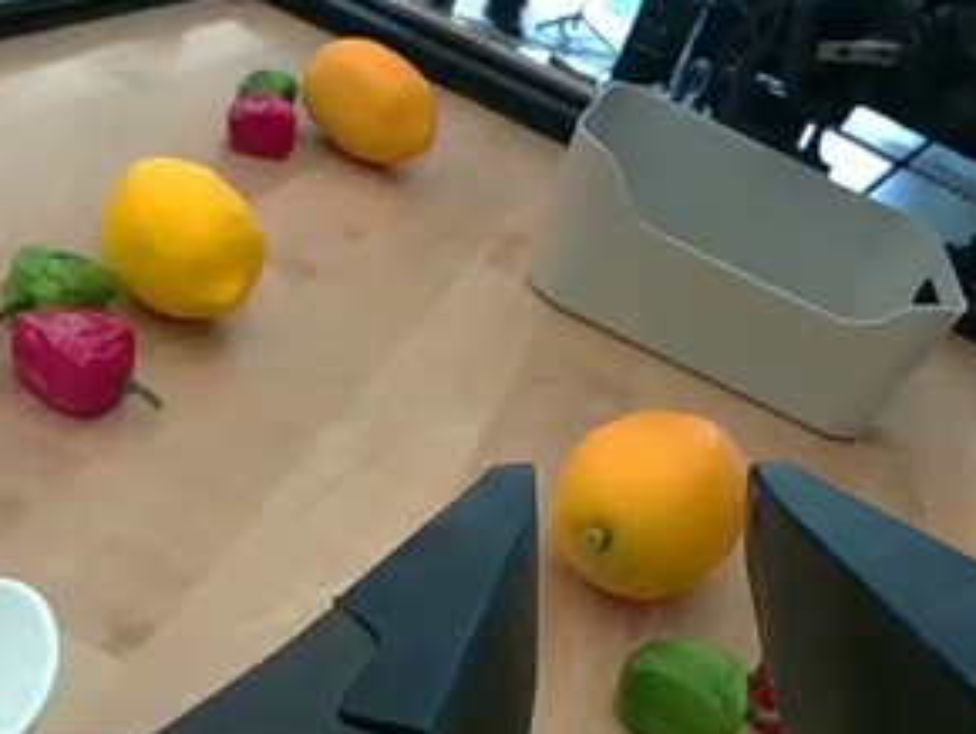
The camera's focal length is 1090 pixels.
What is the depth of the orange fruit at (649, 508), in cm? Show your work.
True size ≈ 5.6 cm
Opposite edges: (649, 412), (649, 597)
Size in pixels = 597 − 412 = 185 px
Depth = focal length × true size ÷ size in pixels = 1090 × 5.6 ÷ 185 = 33.0 cm
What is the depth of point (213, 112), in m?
0.54
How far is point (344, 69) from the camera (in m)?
0.54
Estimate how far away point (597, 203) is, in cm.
48.7
